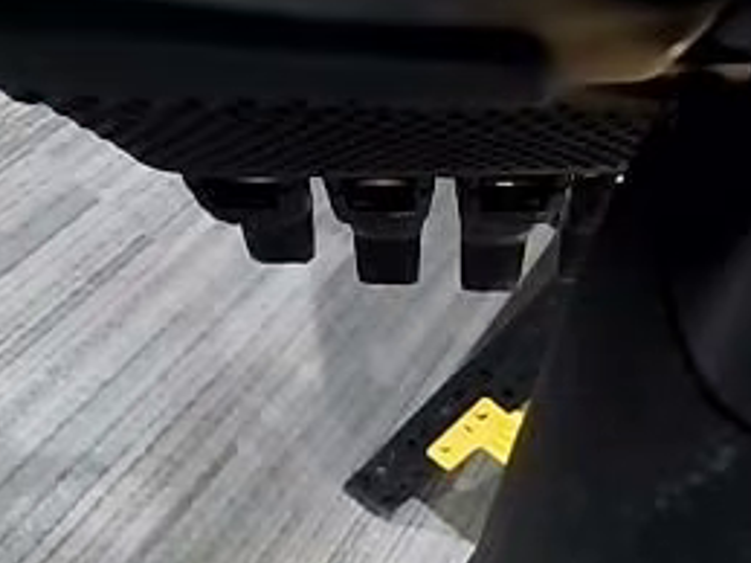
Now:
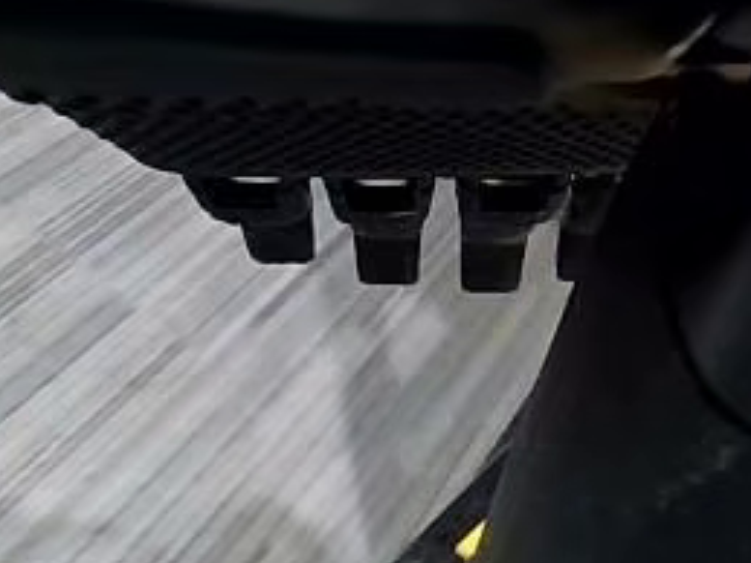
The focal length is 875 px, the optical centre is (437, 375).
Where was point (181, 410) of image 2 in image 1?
[149, 305]
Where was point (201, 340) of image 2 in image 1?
[171, 235]
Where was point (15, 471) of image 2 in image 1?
out of view
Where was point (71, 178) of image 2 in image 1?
hidden
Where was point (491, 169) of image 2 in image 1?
on the gripper
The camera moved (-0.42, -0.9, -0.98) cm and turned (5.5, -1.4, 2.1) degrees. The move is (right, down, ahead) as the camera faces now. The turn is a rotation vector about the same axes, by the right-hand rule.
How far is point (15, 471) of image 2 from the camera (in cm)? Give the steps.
Same point in image 1: out of view, so can't triangulate
Depth ≈ 63.8 cm
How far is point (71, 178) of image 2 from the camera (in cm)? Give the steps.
Same point in image 1: hidden, so can't triangulate
Depth ≈ 79.4 cm
